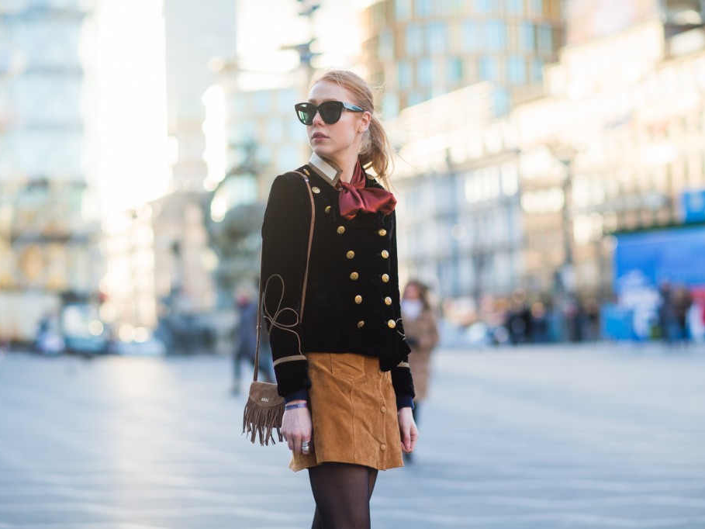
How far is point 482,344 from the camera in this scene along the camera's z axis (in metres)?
49.8

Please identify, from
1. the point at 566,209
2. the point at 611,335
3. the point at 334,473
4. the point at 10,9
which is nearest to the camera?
the point at 334,473

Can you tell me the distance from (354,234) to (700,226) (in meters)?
35.6

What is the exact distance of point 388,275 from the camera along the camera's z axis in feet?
11.9

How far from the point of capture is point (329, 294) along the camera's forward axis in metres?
3.49

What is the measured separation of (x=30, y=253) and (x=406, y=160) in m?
72.3

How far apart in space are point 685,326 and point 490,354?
6.83 meters

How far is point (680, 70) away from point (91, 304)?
38.0 meters

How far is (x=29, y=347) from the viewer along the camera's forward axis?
60565 mm

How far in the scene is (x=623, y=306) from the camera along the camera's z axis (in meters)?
38.3

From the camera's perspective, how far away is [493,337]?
171 ft

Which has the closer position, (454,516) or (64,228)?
(454,516)

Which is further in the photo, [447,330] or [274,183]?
[447,330]

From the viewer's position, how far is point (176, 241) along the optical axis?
45705 mm

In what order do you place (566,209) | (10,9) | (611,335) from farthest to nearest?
1. (10,9)
2. (566,209)
3. (611,335)

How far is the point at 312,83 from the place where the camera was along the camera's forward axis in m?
3.79

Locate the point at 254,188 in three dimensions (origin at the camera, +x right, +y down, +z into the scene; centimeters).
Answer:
(-323, -250, 4132)

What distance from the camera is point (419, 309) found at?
37.0 feet

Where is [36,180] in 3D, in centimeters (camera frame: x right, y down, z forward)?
(-1839, -489, 7348)

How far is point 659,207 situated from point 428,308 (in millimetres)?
69801

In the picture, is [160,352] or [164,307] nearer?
[164,307]

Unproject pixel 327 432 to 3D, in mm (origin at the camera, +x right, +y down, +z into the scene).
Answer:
(-67, 452, 3396)

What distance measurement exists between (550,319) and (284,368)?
45317 millimetres
